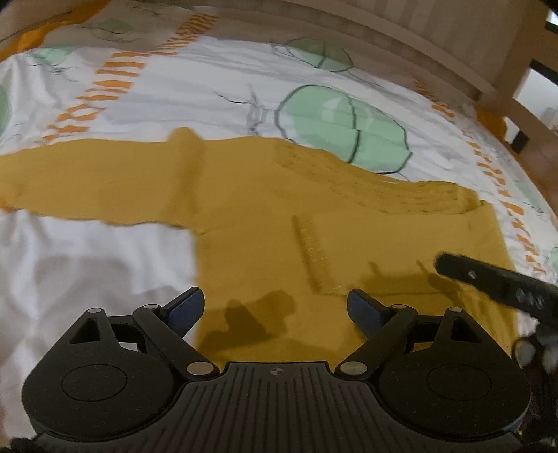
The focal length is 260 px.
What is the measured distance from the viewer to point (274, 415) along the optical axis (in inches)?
1.80

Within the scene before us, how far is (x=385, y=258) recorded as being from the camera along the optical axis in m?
0.231

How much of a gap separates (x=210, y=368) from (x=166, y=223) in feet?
0.518

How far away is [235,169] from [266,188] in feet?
0.130

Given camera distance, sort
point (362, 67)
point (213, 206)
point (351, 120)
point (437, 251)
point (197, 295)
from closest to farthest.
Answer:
point (197, 295)
point (213, 206)
point (437, 251)
point (351, 120)
point (362, 67)

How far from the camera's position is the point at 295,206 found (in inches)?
9.63

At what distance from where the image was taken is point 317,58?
24.29 inches

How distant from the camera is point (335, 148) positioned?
34.2 centimetres

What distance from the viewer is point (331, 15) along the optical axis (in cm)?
74.2

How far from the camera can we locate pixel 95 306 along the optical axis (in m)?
0.144

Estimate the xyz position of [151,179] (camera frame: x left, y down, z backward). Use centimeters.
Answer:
(11.3, -4.9, -21.2)

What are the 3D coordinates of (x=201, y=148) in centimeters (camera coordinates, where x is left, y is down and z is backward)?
(8.1, -9.2, -26.3)

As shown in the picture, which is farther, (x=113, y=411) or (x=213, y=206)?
(x=213, y=206)

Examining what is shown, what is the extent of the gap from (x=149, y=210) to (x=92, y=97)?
30.5 cm

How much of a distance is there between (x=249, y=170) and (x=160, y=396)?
0.239m

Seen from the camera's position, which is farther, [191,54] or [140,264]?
[191,54]

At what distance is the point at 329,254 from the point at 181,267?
12.1cm

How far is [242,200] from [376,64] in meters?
0.827

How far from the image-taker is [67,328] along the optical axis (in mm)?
127

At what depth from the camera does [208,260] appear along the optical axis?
0.188 metres

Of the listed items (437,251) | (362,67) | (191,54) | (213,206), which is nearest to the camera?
(213,206)

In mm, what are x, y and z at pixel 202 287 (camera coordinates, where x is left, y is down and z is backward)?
(52, 38, -174)
